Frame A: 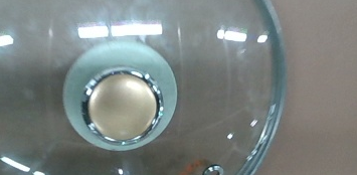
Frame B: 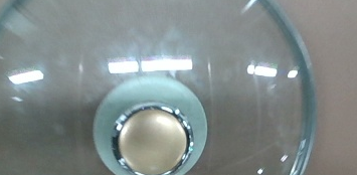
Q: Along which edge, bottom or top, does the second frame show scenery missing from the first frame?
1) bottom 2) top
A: 2
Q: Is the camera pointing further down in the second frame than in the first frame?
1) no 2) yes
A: 1
